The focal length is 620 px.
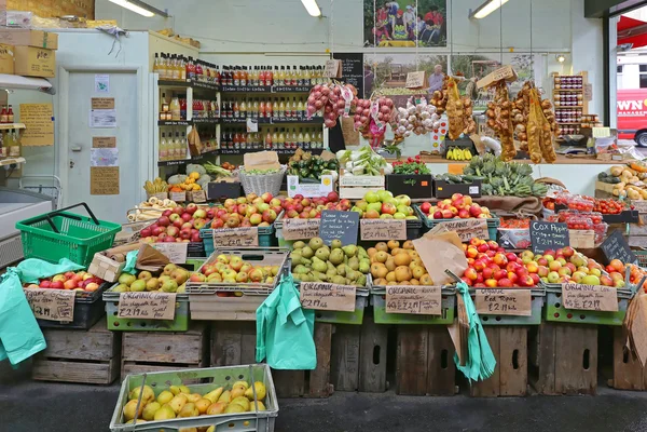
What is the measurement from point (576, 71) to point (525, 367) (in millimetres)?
8551

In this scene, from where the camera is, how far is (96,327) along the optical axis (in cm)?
386

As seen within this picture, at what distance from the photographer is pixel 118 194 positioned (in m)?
7.84

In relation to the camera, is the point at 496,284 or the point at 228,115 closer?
the point at 496,284

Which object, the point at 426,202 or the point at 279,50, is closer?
the point at 426,202

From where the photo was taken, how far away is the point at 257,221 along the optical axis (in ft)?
15.2

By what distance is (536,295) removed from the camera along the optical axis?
3.63m

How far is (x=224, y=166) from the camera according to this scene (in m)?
8.53

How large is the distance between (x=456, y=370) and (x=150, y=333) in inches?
75.7

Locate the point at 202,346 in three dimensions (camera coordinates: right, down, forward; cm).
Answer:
(-74, 79, 377)

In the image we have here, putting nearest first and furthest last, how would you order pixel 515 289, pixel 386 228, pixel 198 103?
pixel 515 289 < pixel 386 228 < pixel 198 103

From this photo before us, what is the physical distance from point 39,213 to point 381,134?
387 centimetres

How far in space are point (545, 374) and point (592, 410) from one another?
0.33 meters

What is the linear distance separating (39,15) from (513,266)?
8.54m

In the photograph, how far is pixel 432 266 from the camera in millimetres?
3695

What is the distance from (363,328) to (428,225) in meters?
1.06

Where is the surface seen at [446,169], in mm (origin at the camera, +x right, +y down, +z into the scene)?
(1512, -574, 7582)

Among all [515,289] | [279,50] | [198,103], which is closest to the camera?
[515,289]

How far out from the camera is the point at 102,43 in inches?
297

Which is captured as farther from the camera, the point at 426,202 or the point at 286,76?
the point at 286,76

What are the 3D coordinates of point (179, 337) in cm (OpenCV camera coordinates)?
(-87, 74, 376)

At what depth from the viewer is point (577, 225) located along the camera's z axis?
4910 millimetres

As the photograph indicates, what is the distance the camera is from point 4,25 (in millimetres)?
6898
